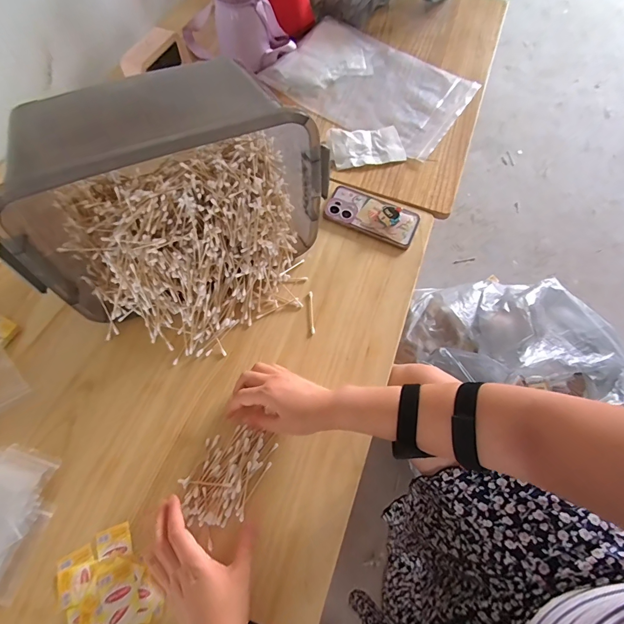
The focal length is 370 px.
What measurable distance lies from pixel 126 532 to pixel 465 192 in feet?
4.752

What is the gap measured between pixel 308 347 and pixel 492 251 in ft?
3.191

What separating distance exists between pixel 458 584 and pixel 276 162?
0.677 metres

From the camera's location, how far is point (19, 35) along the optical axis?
0.633m

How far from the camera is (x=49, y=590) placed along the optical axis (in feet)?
1.362

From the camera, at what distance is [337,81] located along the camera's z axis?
81.0 centimetres

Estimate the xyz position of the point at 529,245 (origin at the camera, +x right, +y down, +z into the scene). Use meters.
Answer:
(0.756, -0.232, 1.272)

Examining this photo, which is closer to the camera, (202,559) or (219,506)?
(202,559)

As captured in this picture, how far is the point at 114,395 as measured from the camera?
1.658 ft

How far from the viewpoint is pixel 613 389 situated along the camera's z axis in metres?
0.869

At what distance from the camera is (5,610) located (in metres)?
0.400

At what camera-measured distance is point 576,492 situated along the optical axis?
11.09 inches

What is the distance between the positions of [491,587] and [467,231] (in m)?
1.098

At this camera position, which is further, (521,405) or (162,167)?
(162,167)

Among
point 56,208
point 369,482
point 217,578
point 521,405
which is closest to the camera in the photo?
point 521,405

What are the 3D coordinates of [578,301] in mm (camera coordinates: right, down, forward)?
(681, -26, 934)

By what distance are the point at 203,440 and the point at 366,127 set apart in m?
0.679

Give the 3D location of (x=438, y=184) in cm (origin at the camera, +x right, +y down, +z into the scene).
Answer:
(23.9, -24.1, 69.3)

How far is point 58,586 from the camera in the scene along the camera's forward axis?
16.40 inches

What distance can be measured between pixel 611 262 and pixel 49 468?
5.140 feet

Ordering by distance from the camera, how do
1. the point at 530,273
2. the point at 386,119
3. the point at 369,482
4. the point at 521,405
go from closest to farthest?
the point at 521,405, the point at 386,119, the point at 369,482, the point at 530,273

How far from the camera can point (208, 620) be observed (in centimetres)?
36.0

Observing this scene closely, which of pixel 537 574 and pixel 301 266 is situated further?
pixel 301 266
